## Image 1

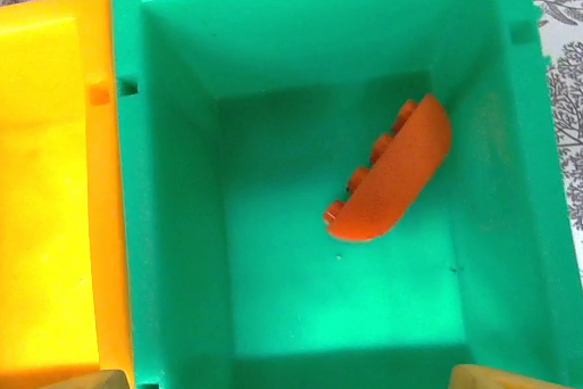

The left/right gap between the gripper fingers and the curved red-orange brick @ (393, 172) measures 3.9 centimeters right.
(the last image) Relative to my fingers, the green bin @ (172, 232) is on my left.
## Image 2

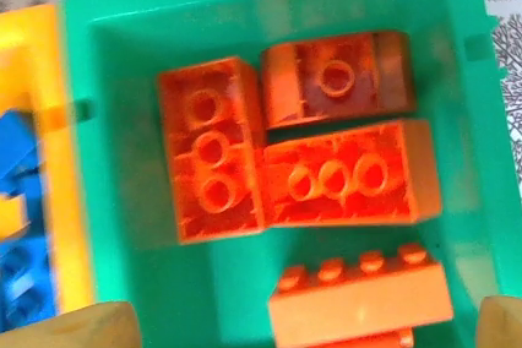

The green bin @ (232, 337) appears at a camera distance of 20.4 centimeters.
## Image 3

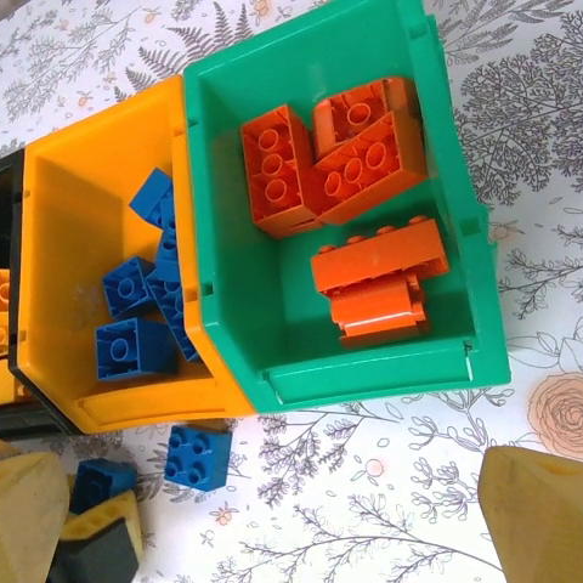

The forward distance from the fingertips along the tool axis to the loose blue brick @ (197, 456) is 13.3 centimeters.
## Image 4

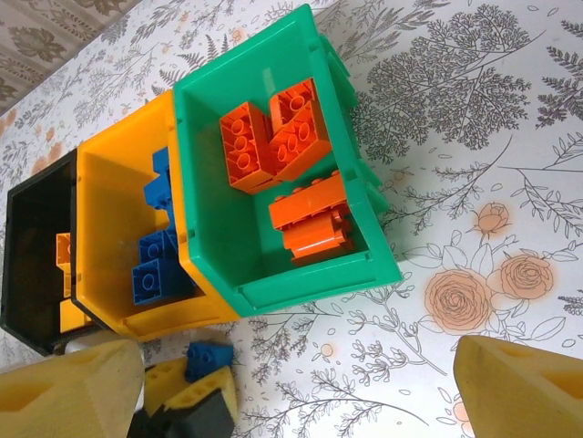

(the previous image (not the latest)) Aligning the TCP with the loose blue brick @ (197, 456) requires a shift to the left.
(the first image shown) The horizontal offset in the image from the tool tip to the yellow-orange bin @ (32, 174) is 12.3 centimeters left.
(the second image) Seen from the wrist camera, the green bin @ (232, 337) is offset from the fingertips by 3.1 centimeters left.
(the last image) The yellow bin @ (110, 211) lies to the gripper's left.
